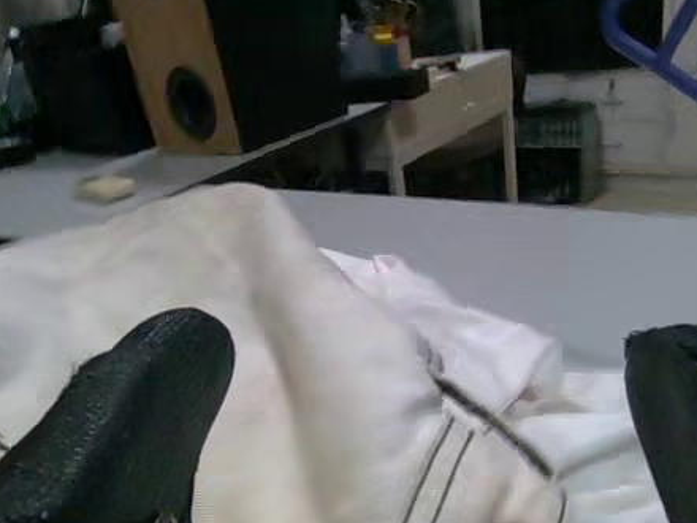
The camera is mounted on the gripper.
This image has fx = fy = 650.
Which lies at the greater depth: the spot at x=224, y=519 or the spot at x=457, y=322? I'd go with the spot at x=457, y=322.
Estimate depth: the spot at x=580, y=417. Roughly 0.251 meters from the viewpoint.
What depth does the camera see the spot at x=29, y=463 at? Roughly 0.061 meters.
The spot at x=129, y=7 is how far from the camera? Estimated at 1.035 meters.
